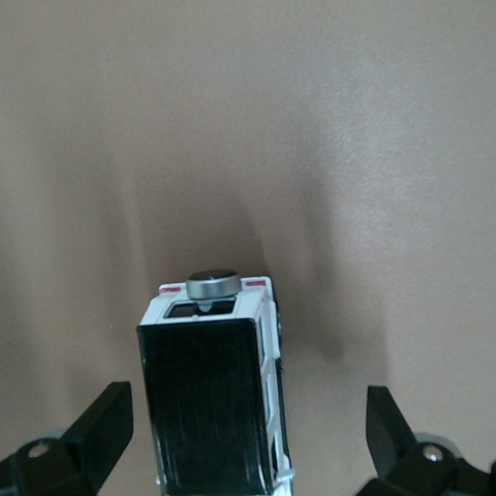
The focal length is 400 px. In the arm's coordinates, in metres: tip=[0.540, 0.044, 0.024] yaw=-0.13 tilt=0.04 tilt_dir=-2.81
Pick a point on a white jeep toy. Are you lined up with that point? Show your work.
White jeep toy: at (217, 403)
Spot straight below the gripper: (253, 395)
Offset right in the image ≈ -0.009 m
Offset up in the image ≈ 0.011 m
Image right, in the arm's axes = (cos(yaw), sin(yaw)) = (cos(-0.13), sin(-0.13)) = (0.992, -0.130)
Image up, in the arm's axes = (-sin(yaw), cos(yaw)) = (0.130, 0.992)
Move = offset right × image right + offset up × image up = -0.009 × (0.992, -0.130) + 0.011 × (0.130, 0.992) = (-0.007, 0.012) m
New position = tip + move = (0.540, 0.044) + (-0.007, 0.012) = (0.533, 0.056) m
Length of the move = √((-0.007)² + 0.012²) = 0.014 m
Lined up (within 0.02 m)? 0.014 < 0.02, so yes
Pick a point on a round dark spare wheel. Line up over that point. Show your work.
Round dark spare wheel: at (213, 282)
Spot straight below the gripper: (253, 395)
Offset right in the image ≈ -0.013 m
Offset up in the image ≈ 0.050 m
Image right, in the arm's axes = (cos(yaw), sin(yaw)) = (cos(-0.13), sin(-0.13)) = (0.992, -0.130)
Image up, in the arm's axes = (-sin(yaw), cos(yaw)) = (0.130, 0.992)
Move = offset right × image right + offset up × image up = -0.013 × (0.992, -0.130) + 0.050 × (0.130, 0.992) = (-0.006, 0.051) m
New position = tip + move = (0.540, 0.044) + (-0.006, 0.051) = (0.534, 0.095) m
Length of the move = √((-0.006)² + 0.051²) = 0.051 m
Lined up before the move (within 0.02 m)? 0.051 ≥ 0.02, so no
